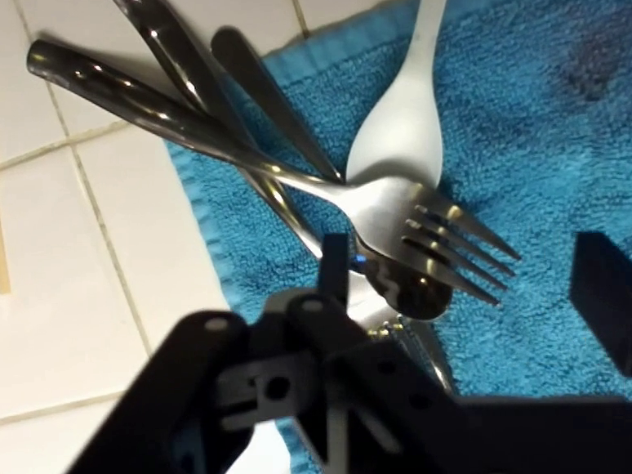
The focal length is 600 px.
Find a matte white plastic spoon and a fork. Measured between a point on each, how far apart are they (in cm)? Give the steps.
Matte white plastic spoon: at (396, 147), depth ≈ 21.0 cm
Fork: at (414, 226), depth ≈ 21.1 cm
Difference in the image plane ≈ 2.9 cm
Depth difference = 21.1 − 21.0 = 0.1 cm
Total distance = √(difference in the image plane² + depth difference²) = √(2.9² + 0.1²) = 2.9 cm
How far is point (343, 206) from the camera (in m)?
0.218
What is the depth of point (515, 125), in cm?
20.6
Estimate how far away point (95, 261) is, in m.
0.257
